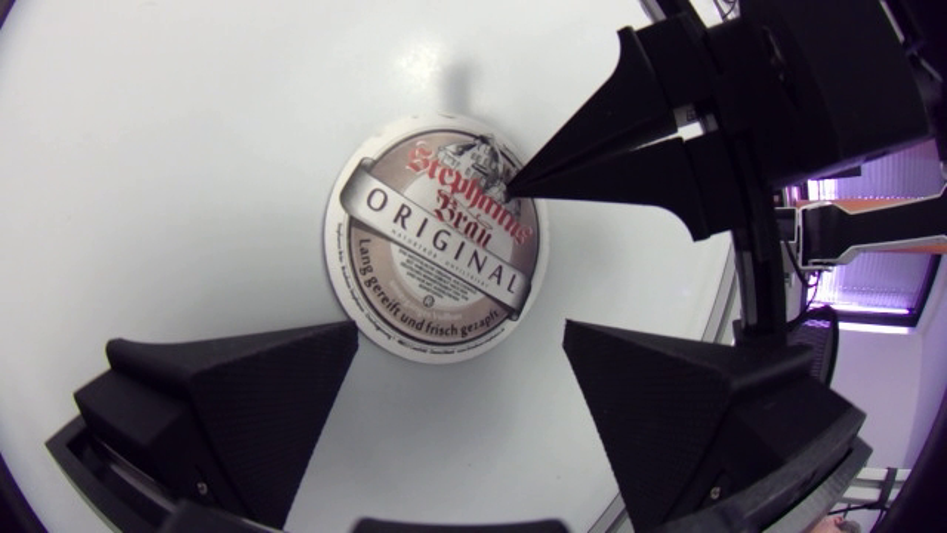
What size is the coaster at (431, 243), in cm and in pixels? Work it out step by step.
Actual span ≈ 9.8 cm
Opposite edges: (420, 117), (444, 362)
Span in the image = sqrt((444 - 420)^2 + (362 - 117)^2) = 246 px
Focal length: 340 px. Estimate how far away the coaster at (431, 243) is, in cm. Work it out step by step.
Distance = focal length * actual span / span in the image = 340 * 9.8 / 246 = 13.5 cm
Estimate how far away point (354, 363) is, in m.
0.114
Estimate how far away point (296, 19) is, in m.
0.100
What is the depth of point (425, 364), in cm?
12.8
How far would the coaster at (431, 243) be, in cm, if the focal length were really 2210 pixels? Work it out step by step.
Distance = focal length * actual span / span in the image = 2210 * 9.8 / 246 = 88.0 cm
